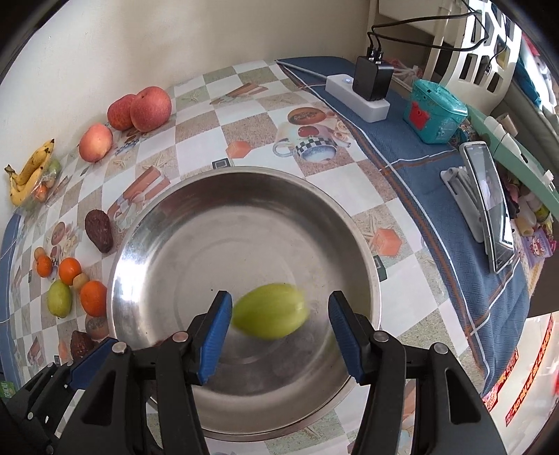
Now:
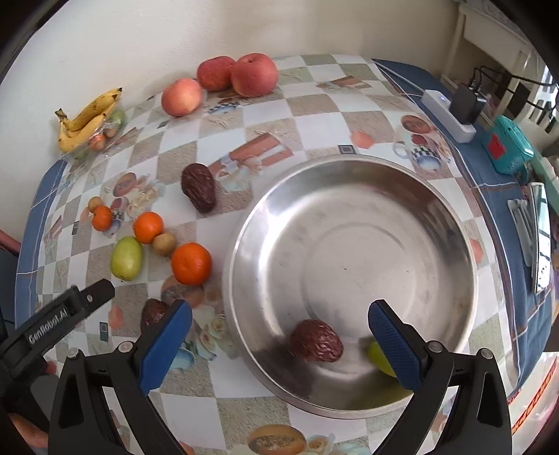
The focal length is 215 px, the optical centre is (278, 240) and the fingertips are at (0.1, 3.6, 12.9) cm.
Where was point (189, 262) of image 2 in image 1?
[89, 297]
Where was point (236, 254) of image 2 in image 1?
[114, 289]
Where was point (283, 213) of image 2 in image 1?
[155, 243]
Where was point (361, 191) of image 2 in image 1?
[229, 205]
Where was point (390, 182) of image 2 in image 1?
[256, 188]
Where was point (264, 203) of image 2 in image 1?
[132, 239]
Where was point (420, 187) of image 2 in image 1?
[288, 185]
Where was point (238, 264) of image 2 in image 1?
[117, 296]
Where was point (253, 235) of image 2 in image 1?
[128, 270]
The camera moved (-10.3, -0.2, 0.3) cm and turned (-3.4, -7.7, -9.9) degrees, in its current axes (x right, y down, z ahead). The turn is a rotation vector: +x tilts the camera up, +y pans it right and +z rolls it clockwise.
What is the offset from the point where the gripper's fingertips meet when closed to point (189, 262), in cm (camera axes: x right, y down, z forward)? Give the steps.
In image 1: (89, 297)
Lens distortion: too large to triangulate
Estimated depth ≈ 17.7 cm
Right of the camera ≈ -7.8 cm
Down from the camera ≈ 1.9 cm
From the fingertips = (right, down, depth) - fingertips = (-7.8, 1.9, 17.7) - (0.1, 3.6, 12.9) = (-7.9, -1.7, 4.8) cm
Is that point where the fingertips would close? no
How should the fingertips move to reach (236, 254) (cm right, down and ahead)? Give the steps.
In image 1: (114, 289)
Lens distortion: too large to triangulate
Estimated depth ≈ 17.5 cm
Right of the camera = (x - centre x) · depth / focal length = (236 - 278) · 17.5 / 215 = -3.4 cm
Down from the camera = (y - centre y) · depth / focal length = (254 - 240) · 17.5 / 215 = 1.1 cm
From the fingertips = (right, down, depth) - fingertips = (-3.4, 1.1, 17.5) - (0.1, 3.6, 12.9) = (-3.5, -2.5, 4.6) cm
Is that point where the fingertips would close? no
